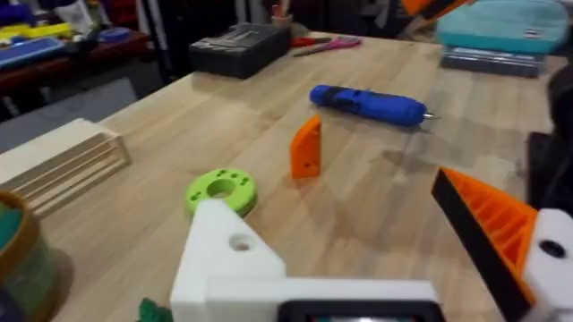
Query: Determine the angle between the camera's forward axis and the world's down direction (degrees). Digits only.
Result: 53
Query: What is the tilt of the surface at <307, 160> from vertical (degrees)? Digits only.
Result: 1
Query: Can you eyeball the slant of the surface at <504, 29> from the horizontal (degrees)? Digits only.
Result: 48
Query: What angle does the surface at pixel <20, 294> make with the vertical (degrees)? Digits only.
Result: 5
